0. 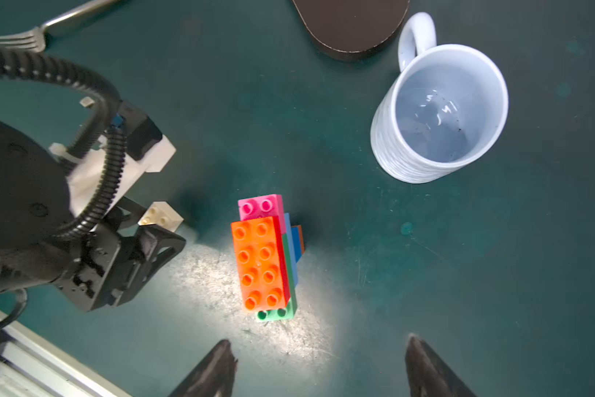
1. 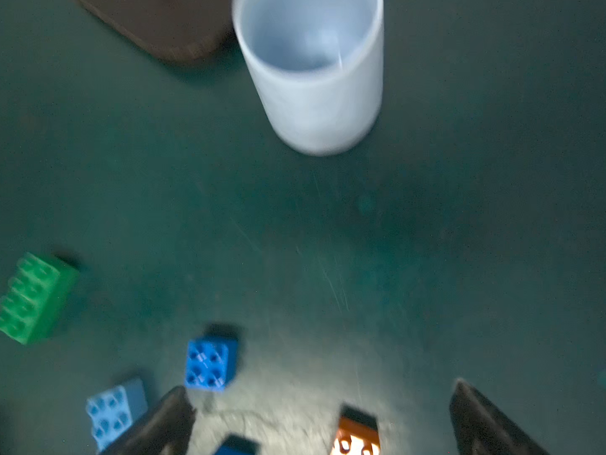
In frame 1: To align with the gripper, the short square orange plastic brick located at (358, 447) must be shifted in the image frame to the left.
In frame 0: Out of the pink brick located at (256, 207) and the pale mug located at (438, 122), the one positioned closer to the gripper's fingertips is the pink brick.
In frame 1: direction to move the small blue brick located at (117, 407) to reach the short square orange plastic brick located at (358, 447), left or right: right
